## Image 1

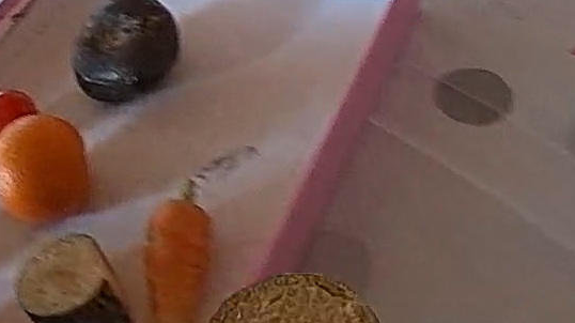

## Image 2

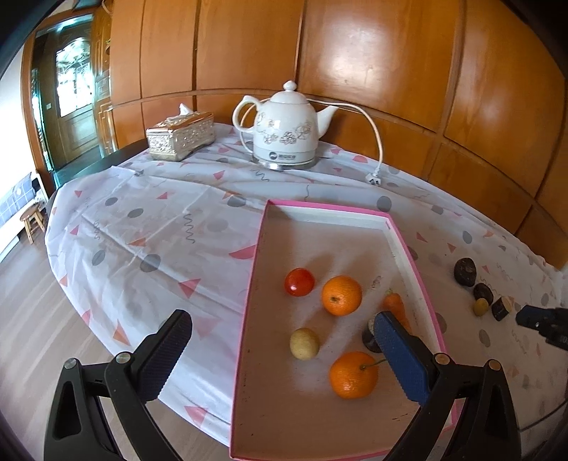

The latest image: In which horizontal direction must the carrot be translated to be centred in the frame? left
